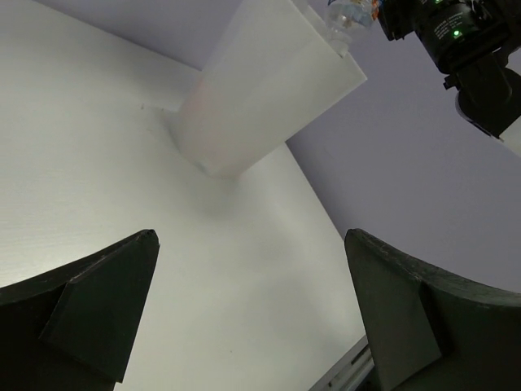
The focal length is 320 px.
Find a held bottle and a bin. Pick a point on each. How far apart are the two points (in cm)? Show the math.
Held bottle: pixel (351, 13), depth ≈ 40.7 cm
Bin: pixel (260, 90), depth ≈ 43.6 cm
Difference across the image ≈ 14.7 cm
Depth difference = 43.6 - 40.7 = 2.9 cm
Total distance = √(difference across the image² + depth difference²) = √(14.7² + 2.9²) = 15.0 cm
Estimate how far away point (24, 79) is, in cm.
40.1
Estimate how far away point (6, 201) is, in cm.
30.6
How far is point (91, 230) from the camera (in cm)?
35.0
